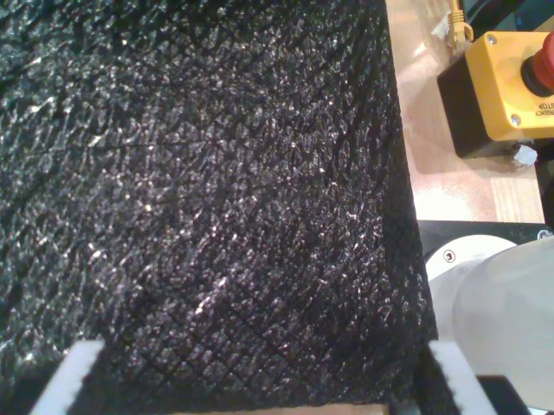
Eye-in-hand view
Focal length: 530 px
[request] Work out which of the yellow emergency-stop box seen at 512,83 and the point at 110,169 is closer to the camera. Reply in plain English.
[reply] That would be the point at 110,169.
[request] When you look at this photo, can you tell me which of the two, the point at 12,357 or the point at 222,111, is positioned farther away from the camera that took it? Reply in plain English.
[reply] The point at 222,111 is the farther one.
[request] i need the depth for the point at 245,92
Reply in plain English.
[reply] Close to 25.0 cm.
